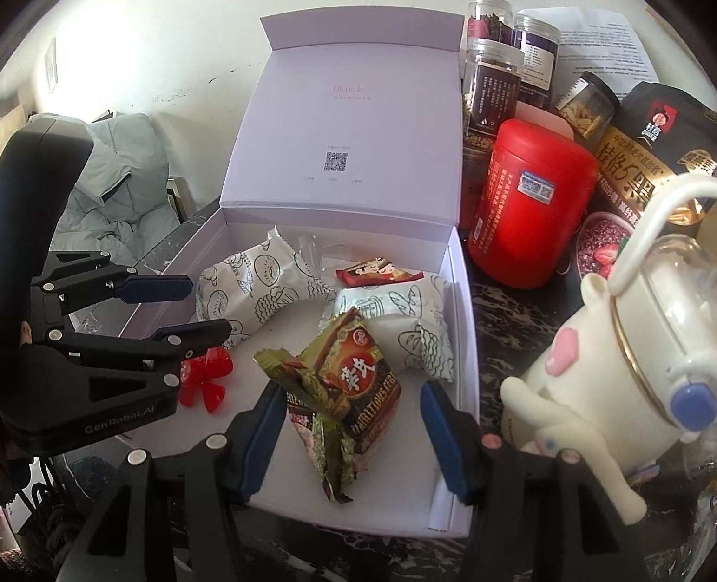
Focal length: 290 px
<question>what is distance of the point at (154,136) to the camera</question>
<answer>The camera is 56.8 cm from the point at (154,136).</answer>
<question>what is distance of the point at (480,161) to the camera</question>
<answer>The camera is 24.5 cm from the point at (480,161).</answer>
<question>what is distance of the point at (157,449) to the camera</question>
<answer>The camera is 14.1 cm from the point at (157,449).</answer>
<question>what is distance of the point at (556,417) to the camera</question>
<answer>The camera is 9.1 cm from the point at (556,417).</answer>
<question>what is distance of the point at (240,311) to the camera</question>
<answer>The camera is 19.0 cm from the point at (240,311).</answer>
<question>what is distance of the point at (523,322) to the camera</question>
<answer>The camera is 23.4 cm from the point at (523,322).</answer>
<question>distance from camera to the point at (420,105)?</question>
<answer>About 23.0 cm from the camera.</answer>
